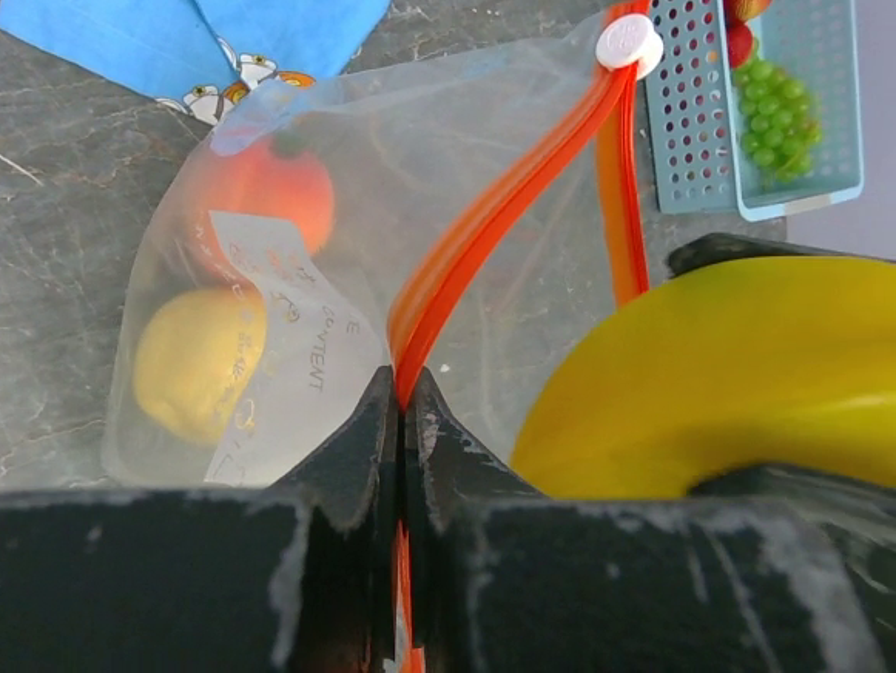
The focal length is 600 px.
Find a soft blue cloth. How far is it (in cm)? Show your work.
Location: (188, 17)
Edge pixels: (2, 27), (370, 27)
Apparent size = 370 - 2 = 368 px
Physical size ≈ 19.9 cm
Distance from the camera = focal length · physical size / apparent size = 600 · 19.9 / 368 = 32.4 cm
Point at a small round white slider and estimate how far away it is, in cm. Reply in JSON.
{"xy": [629, 40], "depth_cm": 15.8}
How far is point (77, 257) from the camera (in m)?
0.319
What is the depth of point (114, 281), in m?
0.328
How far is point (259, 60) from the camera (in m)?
0.356
